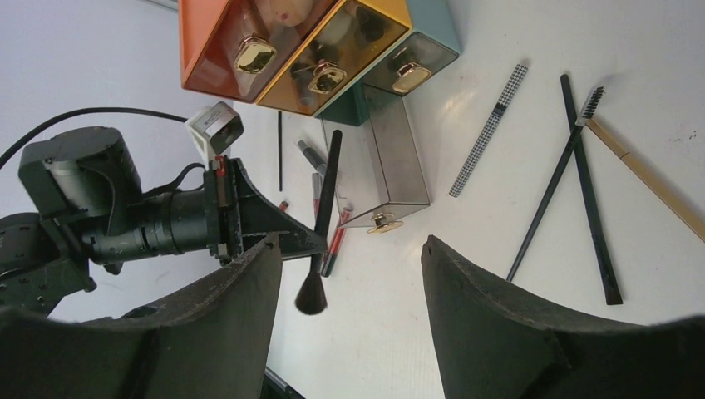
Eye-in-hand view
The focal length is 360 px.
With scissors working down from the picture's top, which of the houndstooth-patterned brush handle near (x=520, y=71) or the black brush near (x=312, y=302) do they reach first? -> the houndstooth-patterned brush handle
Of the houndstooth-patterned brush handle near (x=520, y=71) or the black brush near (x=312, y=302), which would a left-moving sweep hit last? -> the black brush
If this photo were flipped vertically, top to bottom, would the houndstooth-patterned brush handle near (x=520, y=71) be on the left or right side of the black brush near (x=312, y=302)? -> right
